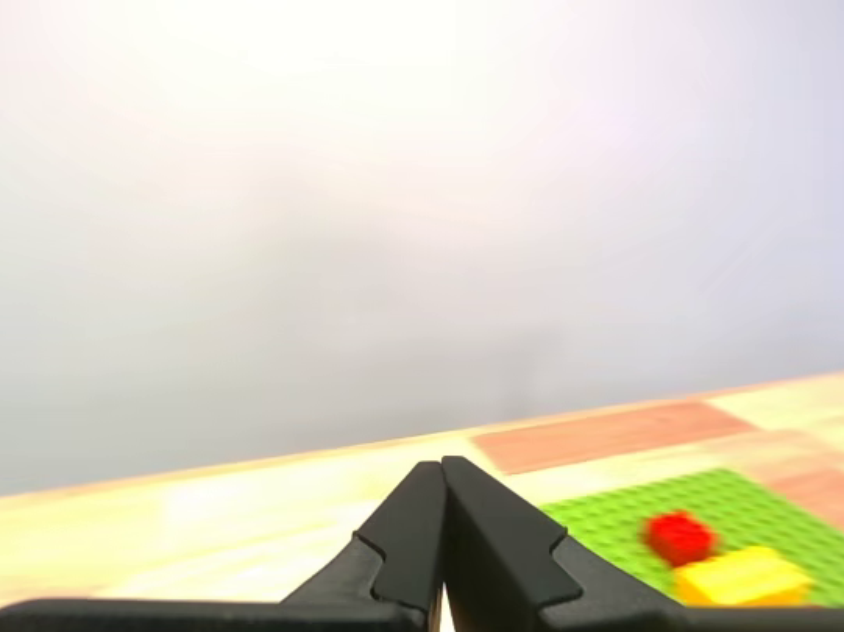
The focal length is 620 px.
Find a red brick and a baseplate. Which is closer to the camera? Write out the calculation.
Red brick: at (680, 537), depth ≈ 38.8 cm
Baseplate: at (752, 509), depth ≈ 45.3 cm
Depths: 38.8 < 45.3
Closer to the camera: red brick
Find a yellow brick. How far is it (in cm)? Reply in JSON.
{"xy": [740, 575], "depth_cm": 35.6}
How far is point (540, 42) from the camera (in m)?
1.028
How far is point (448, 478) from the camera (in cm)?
9.5
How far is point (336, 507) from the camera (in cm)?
45.8
